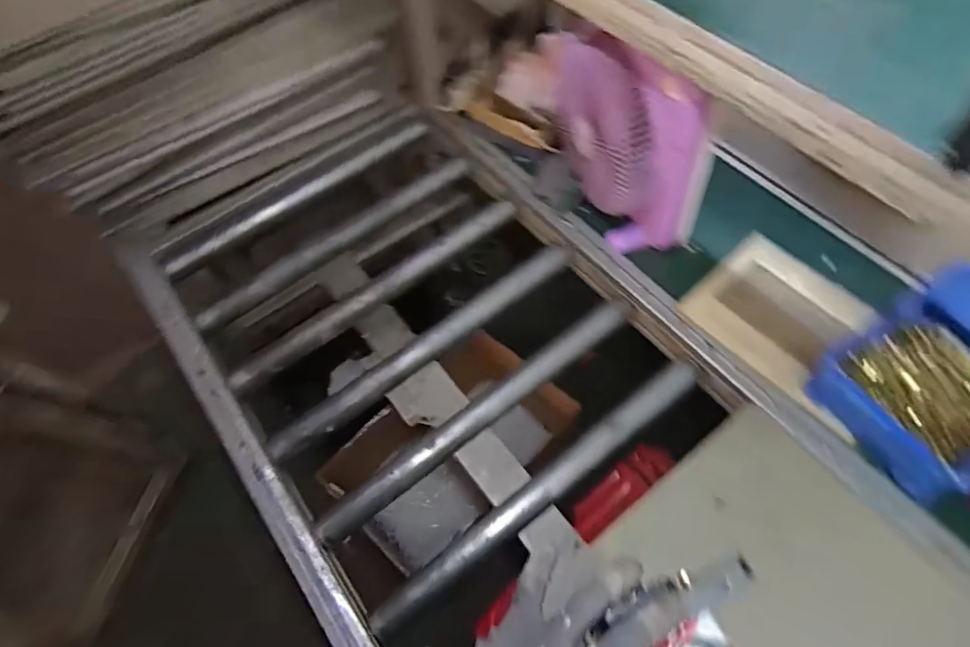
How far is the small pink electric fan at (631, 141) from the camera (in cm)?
80.0
